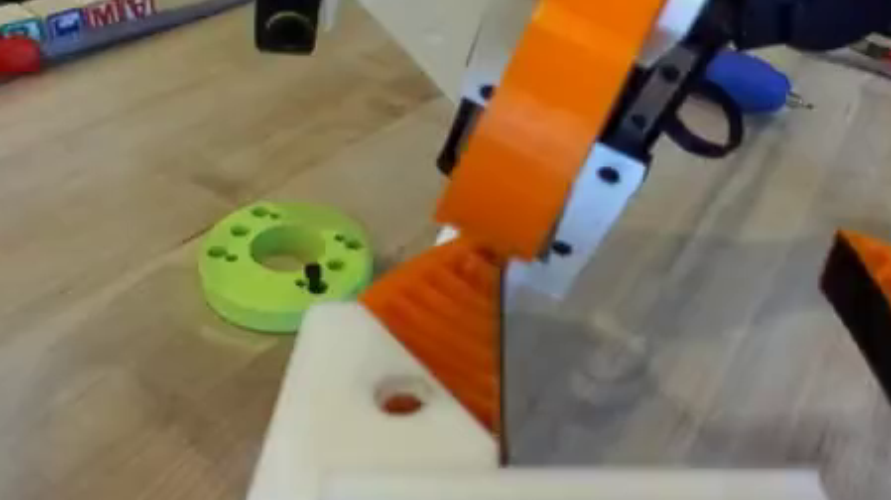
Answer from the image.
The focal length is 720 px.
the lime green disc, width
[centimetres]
8.6 centimeters
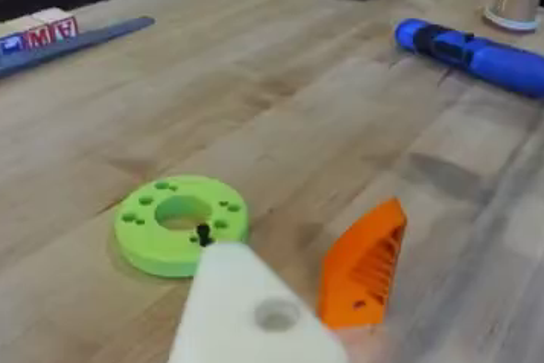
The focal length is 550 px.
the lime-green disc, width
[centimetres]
8.6 centimeters
